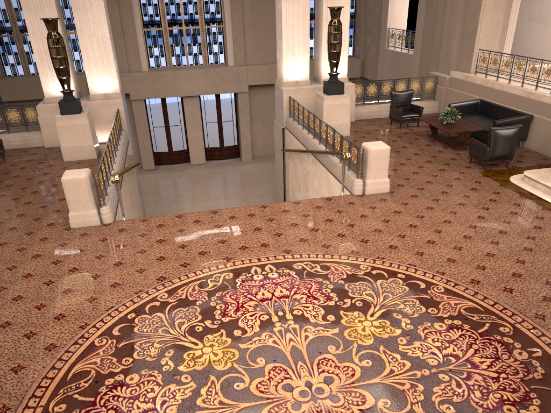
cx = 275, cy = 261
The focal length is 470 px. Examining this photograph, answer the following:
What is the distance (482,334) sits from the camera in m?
4.88

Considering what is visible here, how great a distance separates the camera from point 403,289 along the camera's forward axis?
565 cm

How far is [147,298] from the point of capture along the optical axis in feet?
18.5

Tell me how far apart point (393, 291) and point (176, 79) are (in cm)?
1475

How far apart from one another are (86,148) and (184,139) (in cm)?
914

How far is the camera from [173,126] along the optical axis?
18.8 metres

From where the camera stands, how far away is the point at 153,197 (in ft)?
54.2

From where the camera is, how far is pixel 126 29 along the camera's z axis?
16.7 metres

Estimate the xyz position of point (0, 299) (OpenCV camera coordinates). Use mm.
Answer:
(-3294, 467, 5684)

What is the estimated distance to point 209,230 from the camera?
23.5 feet

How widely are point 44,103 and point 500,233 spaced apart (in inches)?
407

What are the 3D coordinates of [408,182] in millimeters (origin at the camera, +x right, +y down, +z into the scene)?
(2451, -1452, 8727)

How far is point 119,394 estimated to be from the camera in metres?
4.28

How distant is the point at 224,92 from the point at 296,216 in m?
12.2

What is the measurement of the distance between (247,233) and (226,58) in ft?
44.4

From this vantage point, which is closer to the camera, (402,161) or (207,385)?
(207,385)

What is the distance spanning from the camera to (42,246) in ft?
22.6

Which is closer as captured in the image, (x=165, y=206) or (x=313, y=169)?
(x=313, y=169)

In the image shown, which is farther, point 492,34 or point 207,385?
point 492,34

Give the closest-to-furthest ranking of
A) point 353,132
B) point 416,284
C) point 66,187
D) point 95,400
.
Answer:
point 95,400 < point 416,284 < point 66,187 < point 353,132

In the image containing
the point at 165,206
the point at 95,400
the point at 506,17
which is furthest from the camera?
the point at 165,206

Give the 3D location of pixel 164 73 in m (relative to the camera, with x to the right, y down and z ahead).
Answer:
(-4.06, -6.84, 17.34)

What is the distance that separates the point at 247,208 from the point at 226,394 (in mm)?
4182
